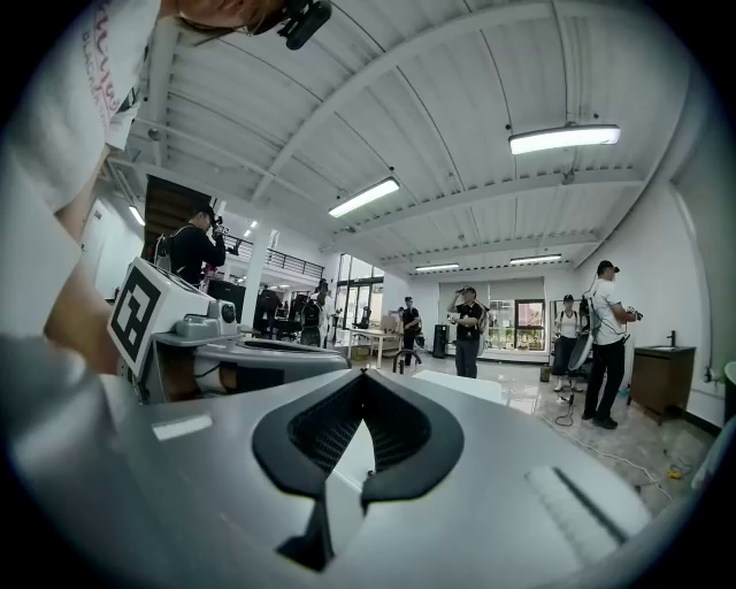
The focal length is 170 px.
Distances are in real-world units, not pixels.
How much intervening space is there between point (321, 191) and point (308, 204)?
459mm

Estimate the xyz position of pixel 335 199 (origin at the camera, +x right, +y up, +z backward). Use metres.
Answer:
(-0.476, 1.456, -2.510)

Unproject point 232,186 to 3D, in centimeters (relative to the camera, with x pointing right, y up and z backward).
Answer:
(-206.1, 164.2, -206.0)

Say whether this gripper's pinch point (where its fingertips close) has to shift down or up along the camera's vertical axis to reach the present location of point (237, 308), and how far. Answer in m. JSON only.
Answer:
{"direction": "down", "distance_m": 0.119}

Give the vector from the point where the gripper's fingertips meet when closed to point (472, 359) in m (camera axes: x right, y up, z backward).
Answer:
(1.479, -0.874, -1.991)

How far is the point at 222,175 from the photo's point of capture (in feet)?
6.004

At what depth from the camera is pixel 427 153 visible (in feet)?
5.027

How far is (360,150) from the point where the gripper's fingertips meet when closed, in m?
2.208

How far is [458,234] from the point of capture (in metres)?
3.080

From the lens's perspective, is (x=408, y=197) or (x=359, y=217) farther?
(x=359, y=217)

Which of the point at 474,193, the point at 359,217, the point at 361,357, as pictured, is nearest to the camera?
the point at 474,193

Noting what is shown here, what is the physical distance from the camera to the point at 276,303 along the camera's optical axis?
3.538 meters

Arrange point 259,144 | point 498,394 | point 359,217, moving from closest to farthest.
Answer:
1. point 498,394
2. point 259,144
3. point 359,217

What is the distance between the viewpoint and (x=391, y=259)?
15.670 ft

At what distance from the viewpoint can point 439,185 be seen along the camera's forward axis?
1972 mm

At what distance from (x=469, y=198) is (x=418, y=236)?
1.564m

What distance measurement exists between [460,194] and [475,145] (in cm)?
74.9

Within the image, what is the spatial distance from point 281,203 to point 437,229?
2882 millimetres

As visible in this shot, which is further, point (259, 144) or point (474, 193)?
point (474, 193)

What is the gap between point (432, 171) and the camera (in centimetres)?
177.6

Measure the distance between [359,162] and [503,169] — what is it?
5.593 ft

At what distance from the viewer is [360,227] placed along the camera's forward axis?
315.9 centimetres

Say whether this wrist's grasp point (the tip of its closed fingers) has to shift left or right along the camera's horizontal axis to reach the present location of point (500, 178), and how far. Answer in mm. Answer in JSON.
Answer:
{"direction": "right", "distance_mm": 1663}

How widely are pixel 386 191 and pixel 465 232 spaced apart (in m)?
2.051

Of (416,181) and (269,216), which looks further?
(269,216)

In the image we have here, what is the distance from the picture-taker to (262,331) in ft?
11.027

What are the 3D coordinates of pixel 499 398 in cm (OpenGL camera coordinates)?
(88.5, -70.1, -87.2)
